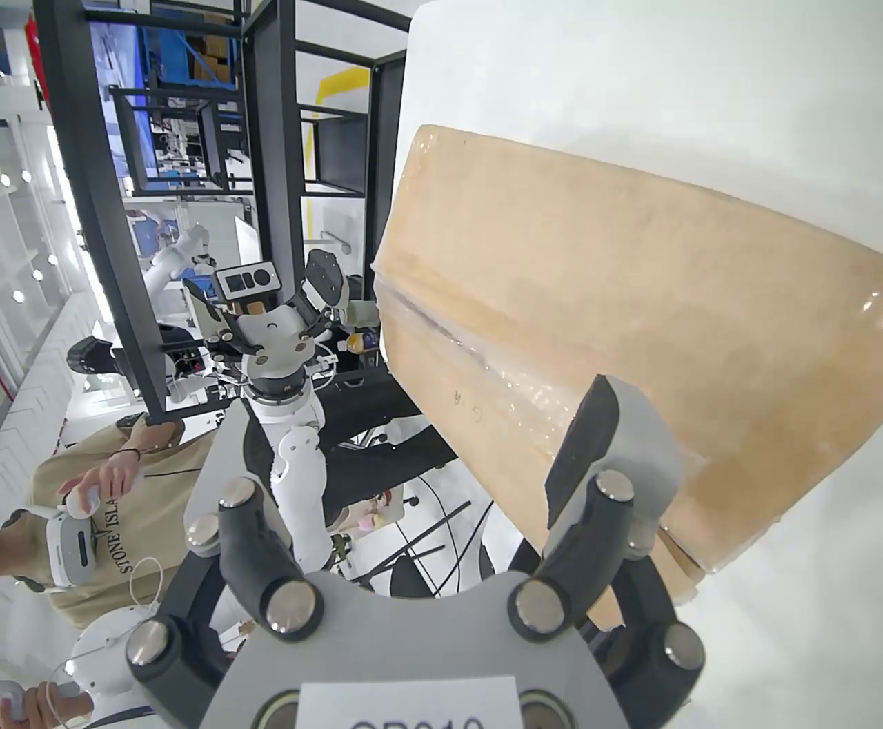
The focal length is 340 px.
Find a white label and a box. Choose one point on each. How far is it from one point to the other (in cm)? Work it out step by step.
White label: pixel (464, 702), depth ~ 4.5 cm
Box: pixel (532, 272), depth ~ 19.6 cm
Gap across the image ~ 11.3 cm
Depth gap = 19.6 - 4.5 = 15.1 cm
Total distance = sqrt(gap across the image**2 + depth gap**2) = sqrt(11.3**2 + 15.1**2) = 18.9 cm
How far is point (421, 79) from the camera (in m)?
0.48
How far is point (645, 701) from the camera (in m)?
0.05
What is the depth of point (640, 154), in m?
0.27
